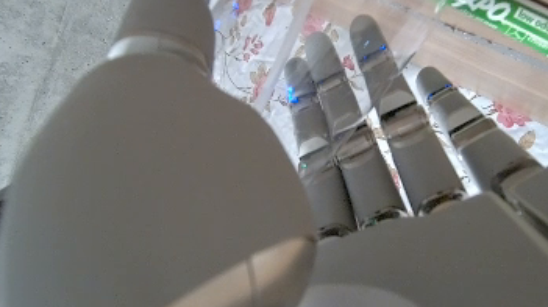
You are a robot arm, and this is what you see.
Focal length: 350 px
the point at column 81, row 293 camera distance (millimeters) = 44
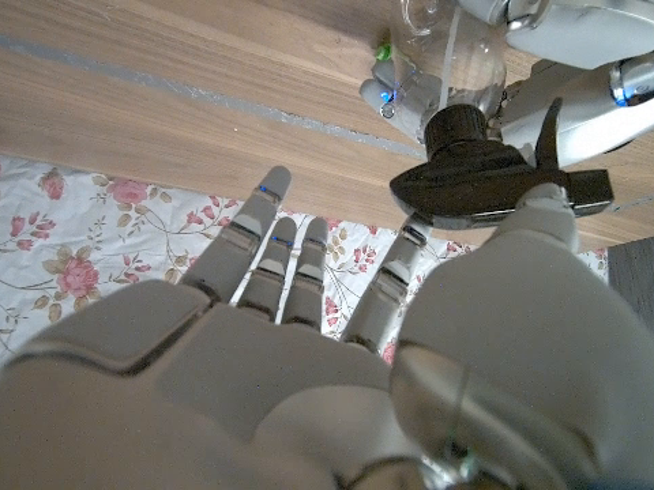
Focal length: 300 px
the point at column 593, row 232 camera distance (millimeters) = 640
